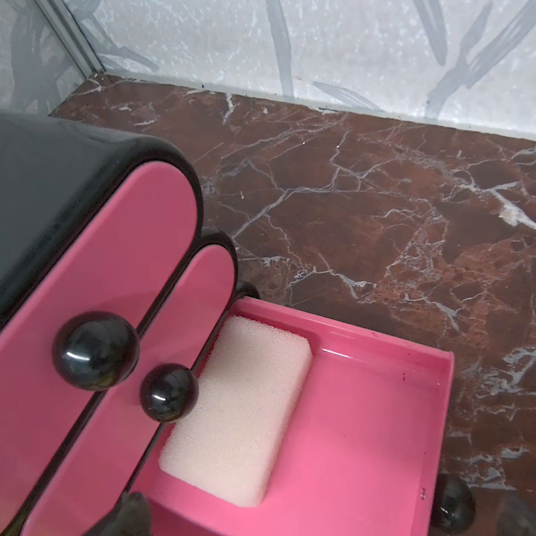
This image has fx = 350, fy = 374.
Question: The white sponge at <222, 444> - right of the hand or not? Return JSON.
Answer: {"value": false}

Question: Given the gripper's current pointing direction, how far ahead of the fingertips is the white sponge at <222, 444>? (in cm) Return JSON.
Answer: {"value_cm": 10.7}

